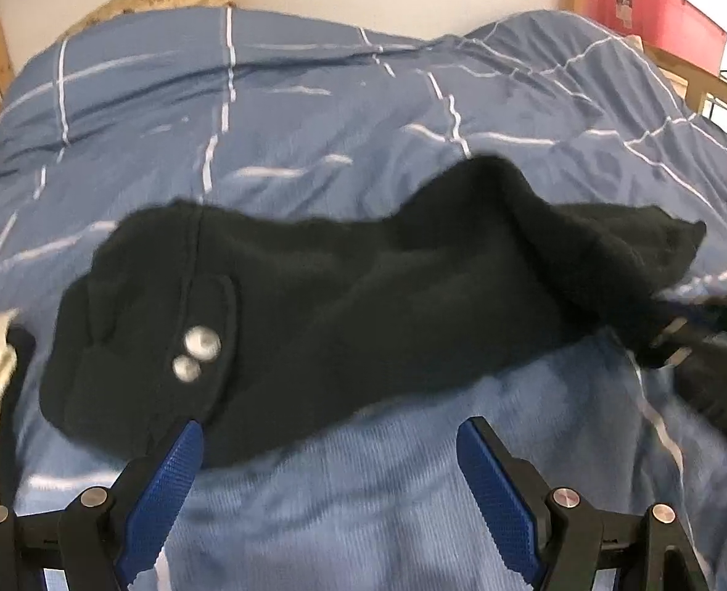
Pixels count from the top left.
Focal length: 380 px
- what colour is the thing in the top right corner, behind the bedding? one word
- red
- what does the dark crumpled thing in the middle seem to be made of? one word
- fabric
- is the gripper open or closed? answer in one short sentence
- the gripper is open.
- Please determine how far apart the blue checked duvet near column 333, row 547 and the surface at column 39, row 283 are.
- They're about 350 millimeters apart.
